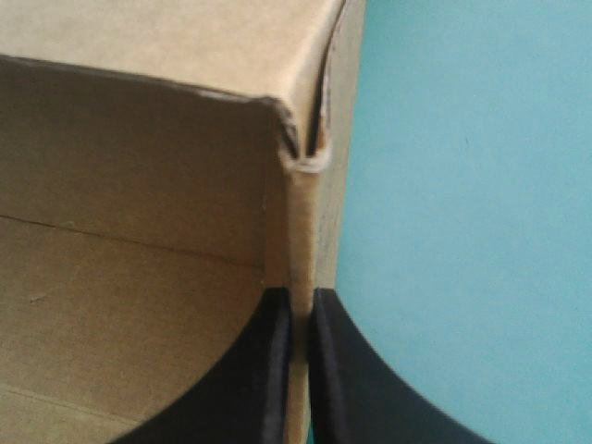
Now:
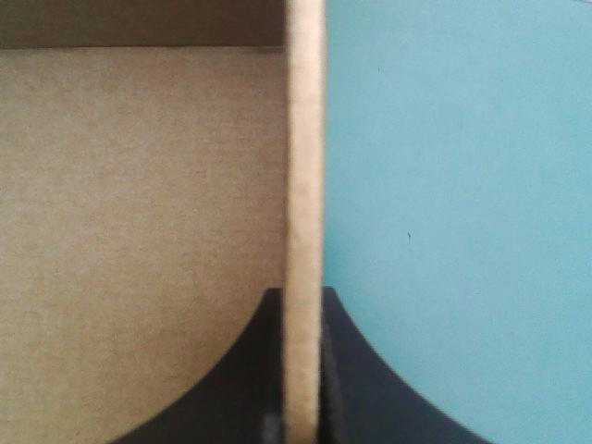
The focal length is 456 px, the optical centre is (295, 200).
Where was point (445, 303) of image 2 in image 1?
[491, 212]
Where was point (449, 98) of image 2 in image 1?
[516, 28]
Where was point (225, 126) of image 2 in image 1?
out of view
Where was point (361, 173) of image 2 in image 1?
[421, 84]
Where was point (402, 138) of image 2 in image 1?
[466, 58]
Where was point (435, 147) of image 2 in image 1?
[497, 70]
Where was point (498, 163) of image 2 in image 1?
[557, 92]
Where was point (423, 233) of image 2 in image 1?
[476, 146]
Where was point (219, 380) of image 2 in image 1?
on the gripper
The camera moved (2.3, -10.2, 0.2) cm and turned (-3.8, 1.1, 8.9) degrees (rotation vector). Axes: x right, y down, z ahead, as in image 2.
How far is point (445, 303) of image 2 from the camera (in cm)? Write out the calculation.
Match in image 1: (491, 212)
Lens distortion: small
With the camera's turn undone = (491, 212) rotated by (3.8, -1.1, -8.9) degrees = (478, 152)
Parallax in y = 152 - 303 = -151 px
Pixels from centre = 152 - 200 = -48 px
Depth = (focal length × move down - pixels from centre × move ahead) / parallax = (456 × (-10.2) - (-48) × 0.2) / (-151) = (-4651.2 - (-9.6)) / (-151) = -4641.6 / (-151) = 30.7 cm
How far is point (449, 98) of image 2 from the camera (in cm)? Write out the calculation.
Match in image 1: (516, 28)
Lens distortion: small
With the camera's turn undone = (516, 28) rotated by (3.8, -1.1, -8.9) degrees = (480, -38)
Parallax in y = -38 - 98 = -136 px
Pixels from centre = -38 - 200 = -238 px
Depth = (focal length × move down - pixels from centre × move ahead) / parallax = (456 × (-10.2) - (-238) × 0.2) / (-136) = (-4651.2 - (-47.6)) / (-136) = -4603.6 / (-136) = 33.9 cm
